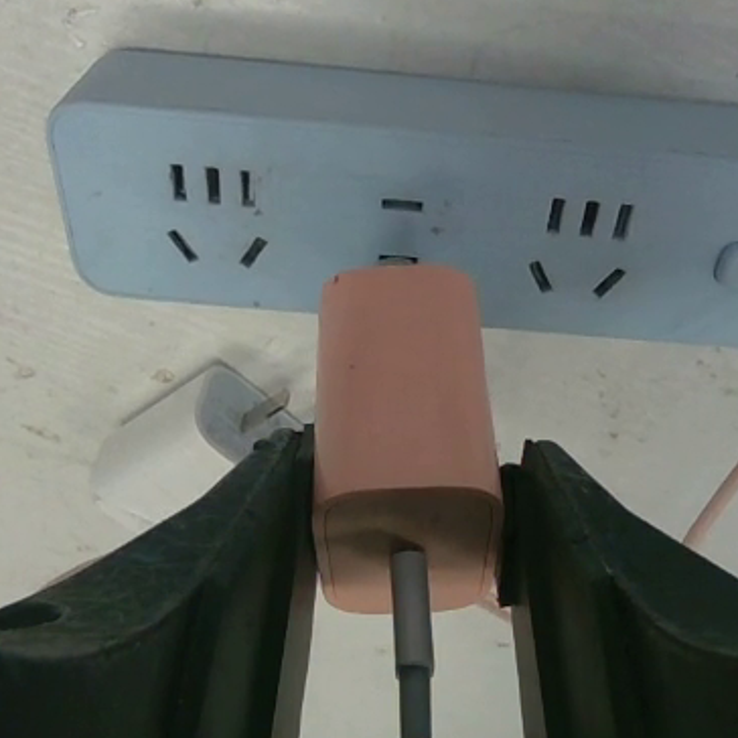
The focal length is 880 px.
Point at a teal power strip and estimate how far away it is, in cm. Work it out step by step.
Location: (641, 217)
Endpoints: (500, 327), (522, 88)
Apparent size = √((522 − 500)² + (327 − 88)²) = 240 px
Physical size ≈ 4.7 cm
Depth = focal length × physical size ÷ apparent size = 880 × 4.7 ÷ 240 = 17.2 cm
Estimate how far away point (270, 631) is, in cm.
10.0
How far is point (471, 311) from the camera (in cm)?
14.5
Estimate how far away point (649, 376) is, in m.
0.229
